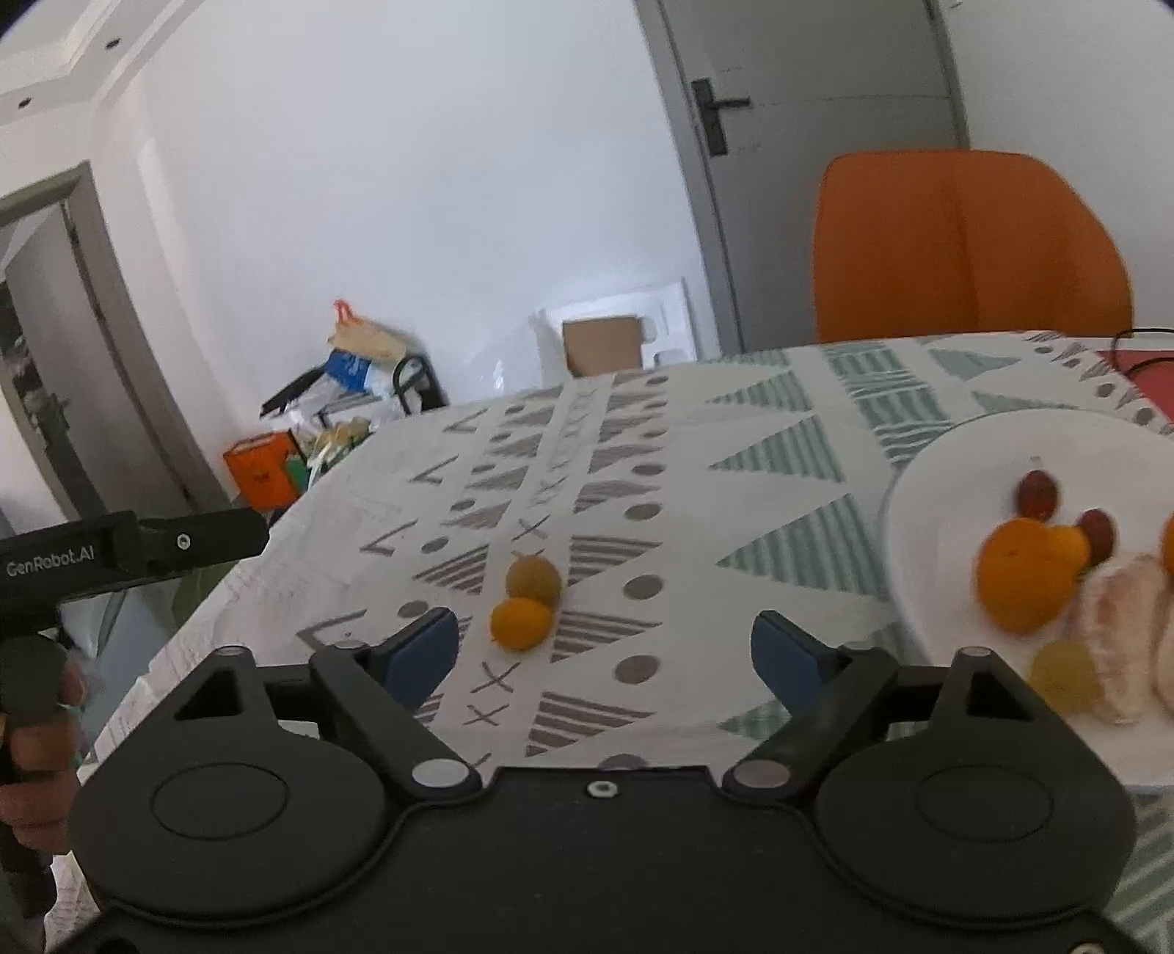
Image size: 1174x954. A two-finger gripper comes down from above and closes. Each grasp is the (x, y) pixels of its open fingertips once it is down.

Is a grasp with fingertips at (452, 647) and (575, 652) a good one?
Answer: No

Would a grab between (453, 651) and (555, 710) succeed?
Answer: No

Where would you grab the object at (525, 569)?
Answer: [[486, 587], [580, 631]]

